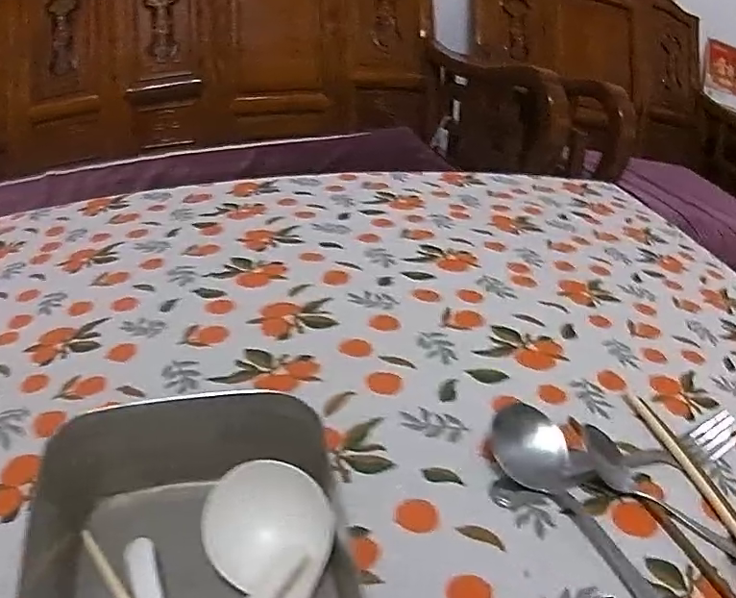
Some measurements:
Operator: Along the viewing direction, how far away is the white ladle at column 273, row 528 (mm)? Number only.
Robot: 230
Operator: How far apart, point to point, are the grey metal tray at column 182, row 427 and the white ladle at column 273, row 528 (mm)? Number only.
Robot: 65
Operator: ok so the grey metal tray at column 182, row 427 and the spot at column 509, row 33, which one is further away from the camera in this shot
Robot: spot at column 509, row 33
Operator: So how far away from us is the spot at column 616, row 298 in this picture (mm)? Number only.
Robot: 484
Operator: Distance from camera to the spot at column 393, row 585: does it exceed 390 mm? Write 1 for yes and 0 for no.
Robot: 0
